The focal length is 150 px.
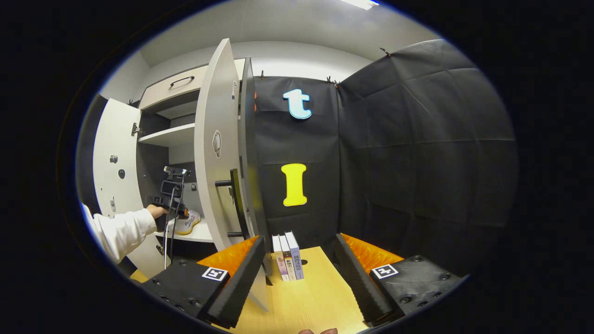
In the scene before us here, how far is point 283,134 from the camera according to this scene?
0.976 meters

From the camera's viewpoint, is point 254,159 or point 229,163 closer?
point 229,163

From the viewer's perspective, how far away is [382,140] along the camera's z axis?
717 millimetres

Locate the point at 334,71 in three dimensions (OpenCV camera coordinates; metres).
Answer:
(0.347, -1.065, 1.080)

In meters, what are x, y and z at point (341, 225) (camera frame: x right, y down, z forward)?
(0.356, 0.506, 1.102)

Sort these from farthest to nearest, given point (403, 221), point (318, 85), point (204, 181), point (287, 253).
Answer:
point (318, 85) > point (403, 221) > point (287, 253) > point (204, 181)

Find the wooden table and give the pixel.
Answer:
(311,301)

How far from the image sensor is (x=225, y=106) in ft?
0.863

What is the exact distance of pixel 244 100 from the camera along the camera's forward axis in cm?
40.3

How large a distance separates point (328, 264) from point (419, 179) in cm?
67.9

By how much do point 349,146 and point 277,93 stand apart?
68.5 cm

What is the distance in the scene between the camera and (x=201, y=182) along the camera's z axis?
16.7 centimetres

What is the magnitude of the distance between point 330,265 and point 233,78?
99.7 cm

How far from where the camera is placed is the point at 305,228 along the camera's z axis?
1.054m

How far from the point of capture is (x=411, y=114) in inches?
19.73

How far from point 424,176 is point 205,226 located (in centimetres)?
99.9

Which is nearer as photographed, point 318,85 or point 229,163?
point 229,163

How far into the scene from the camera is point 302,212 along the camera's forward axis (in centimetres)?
104.1
